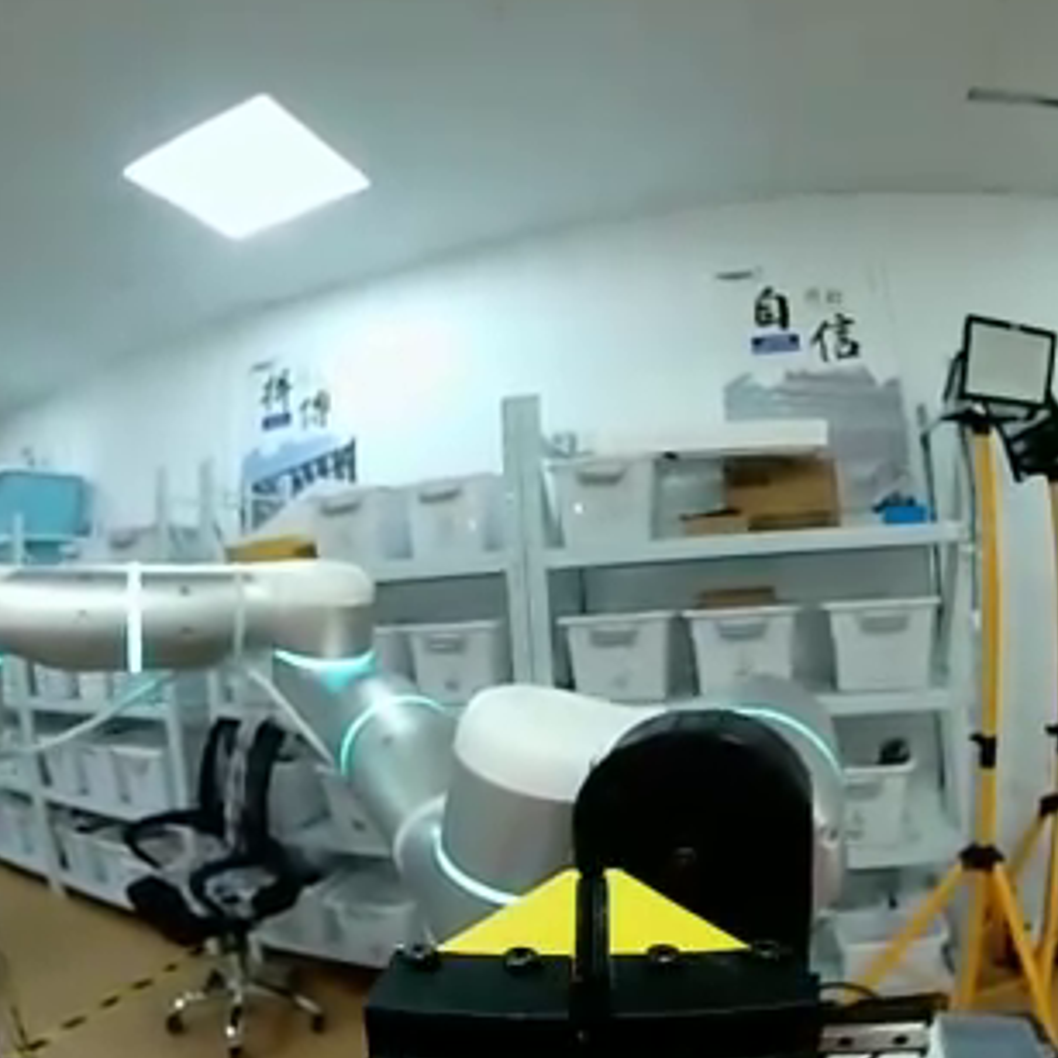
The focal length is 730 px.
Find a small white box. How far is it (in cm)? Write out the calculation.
Pixel: (618, 653)
Edge pixels: (570, 656), (670, 656)
Apparent size = 670 − 570 = 100 px
True size ≈ 26.0 cm
Distance = focal length × true size / apparent size = 730 × 26.0 / 100 = 189.8 cm
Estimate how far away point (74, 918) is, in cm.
238.7
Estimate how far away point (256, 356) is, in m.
2.776
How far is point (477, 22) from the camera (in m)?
1.326
